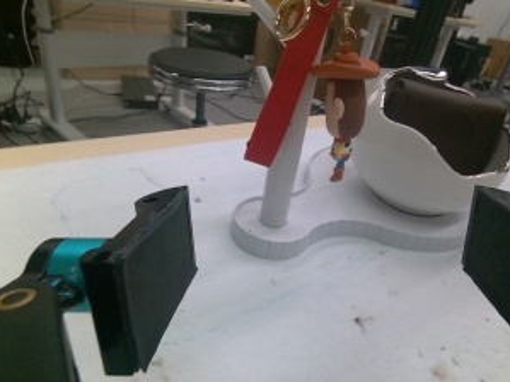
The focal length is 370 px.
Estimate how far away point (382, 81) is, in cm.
29.9
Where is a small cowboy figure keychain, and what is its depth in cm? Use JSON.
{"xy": [345, 72], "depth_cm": 18.7}
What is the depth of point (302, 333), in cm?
20.6
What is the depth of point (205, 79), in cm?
101.6
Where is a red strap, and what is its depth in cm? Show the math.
Location: (301, 53)
Endpoints: (276, 73), (302, 84)
Size in pixels = √((302 − 276)² + (84 − 73)²) = 28 px
Real size ≈ 1.5 cm
Distance from the camera = focal length × real size / size in pixels = 370 × 1.5 / 28 = 19.8 cm
